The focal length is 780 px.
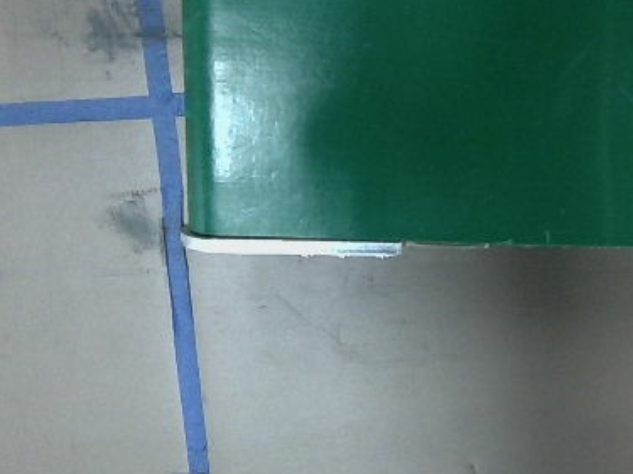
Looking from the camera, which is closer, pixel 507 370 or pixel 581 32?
pixel 581 32

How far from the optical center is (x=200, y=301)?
379 mm

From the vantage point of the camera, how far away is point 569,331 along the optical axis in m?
0.374

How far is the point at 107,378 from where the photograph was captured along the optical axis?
0.394 meters

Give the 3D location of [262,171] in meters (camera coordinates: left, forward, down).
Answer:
(0.019, 0.285, -0.024)

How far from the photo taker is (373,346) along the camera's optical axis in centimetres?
38.2

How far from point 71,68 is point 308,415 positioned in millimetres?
198

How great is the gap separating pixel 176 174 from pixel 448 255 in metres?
0.131

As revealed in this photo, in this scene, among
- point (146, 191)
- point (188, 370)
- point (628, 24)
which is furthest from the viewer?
point (188, 370)

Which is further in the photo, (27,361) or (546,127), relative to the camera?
(27,361)

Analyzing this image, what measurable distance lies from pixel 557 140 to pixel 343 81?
80 millimetres

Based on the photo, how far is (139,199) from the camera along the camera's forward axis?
0.364 metres

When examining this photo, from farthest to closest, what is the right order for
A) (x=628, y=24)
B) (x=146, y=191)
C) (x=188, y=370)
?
(x=188, y=370) > (x=146, y=191) > (x=628, y=24)

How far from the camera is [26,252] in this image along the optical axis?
37.5 cm

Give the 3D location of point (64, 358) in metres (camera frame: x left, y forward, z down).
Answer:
(0.121, 0.391, 0.058)

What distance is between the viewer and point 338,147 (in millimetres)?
280

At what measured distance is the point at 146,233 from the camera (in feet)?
1.211

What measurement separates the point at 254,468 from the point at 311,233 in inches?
6.65

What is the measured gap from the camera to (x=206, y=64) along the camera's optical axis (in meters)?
0.275

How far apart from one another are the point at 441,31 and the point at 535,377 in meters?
0.194

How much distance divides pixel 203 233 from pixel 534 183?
0.123 m

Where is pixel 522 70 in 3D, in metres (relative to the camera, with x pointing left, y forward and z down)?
(-0.073, 0.269, -0.059)

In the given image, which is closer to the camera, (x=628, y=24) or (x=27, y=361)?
(x=628, y=24)
